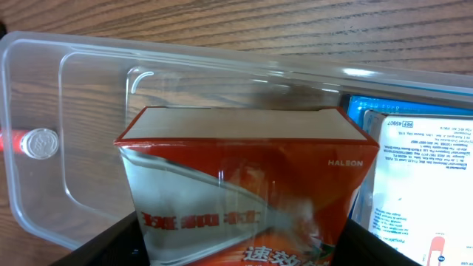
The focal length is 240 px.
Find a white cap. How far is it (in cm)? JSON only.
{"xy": [40, 140], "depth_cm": 26.0}
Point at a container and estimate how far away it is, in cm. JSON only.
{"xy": [81, 81], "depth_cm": 25.5}
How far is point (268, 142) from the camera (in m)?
0.065
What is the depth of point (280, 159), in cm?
6.6
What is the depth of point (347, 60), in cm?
18.0
